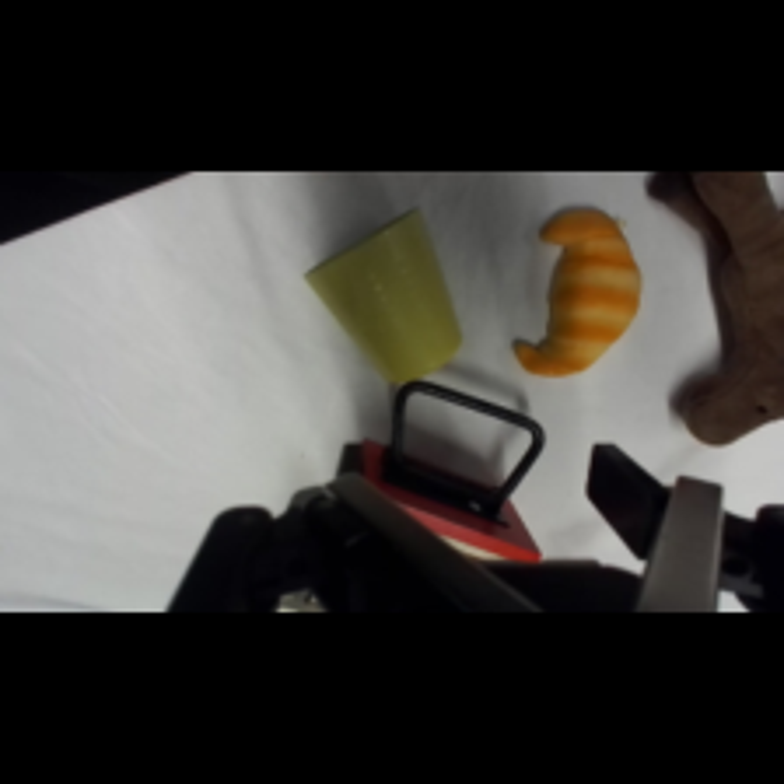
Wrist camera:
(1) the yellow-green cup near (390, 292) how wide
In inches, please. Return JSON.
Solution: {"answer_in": 2.4}
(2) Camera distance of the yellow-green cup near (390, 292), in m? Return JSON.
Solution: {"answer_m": 0.234}
